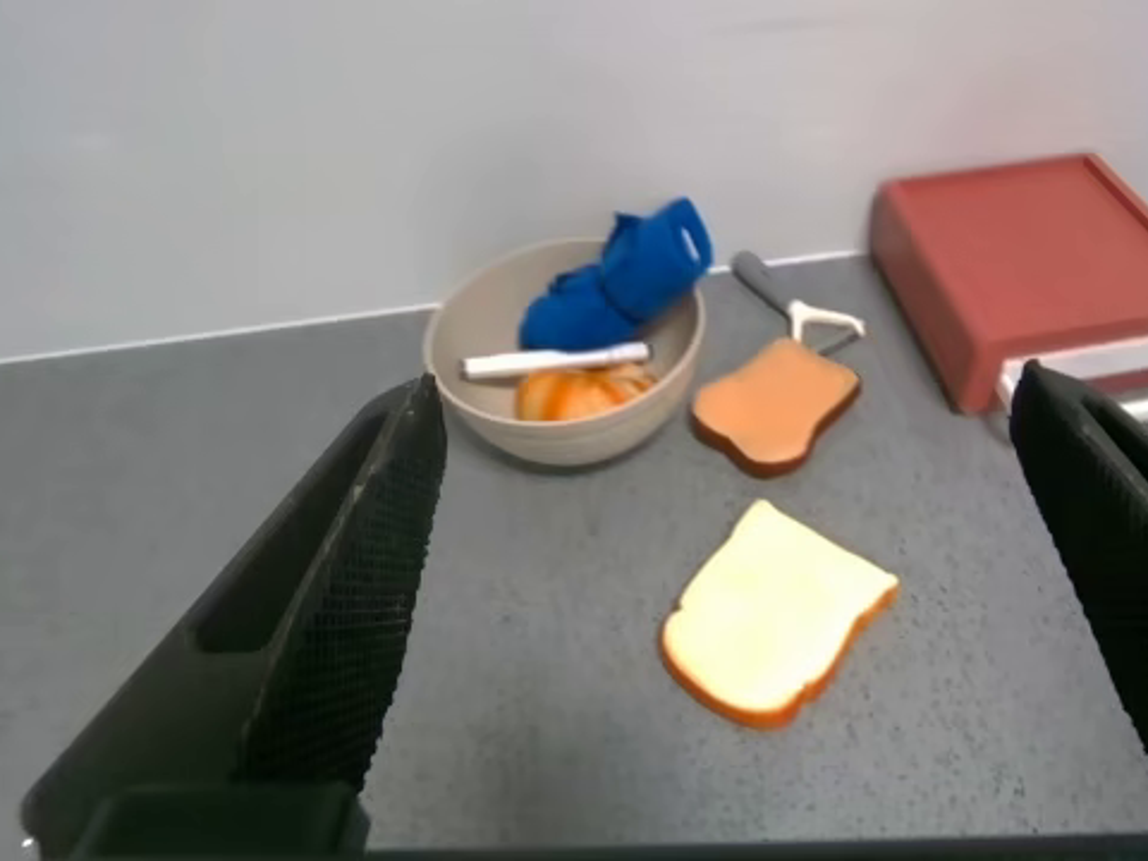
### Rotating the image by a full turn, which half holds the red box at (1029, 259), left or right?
Right.

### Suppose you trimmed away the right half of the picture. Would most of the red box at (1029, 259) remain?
No.

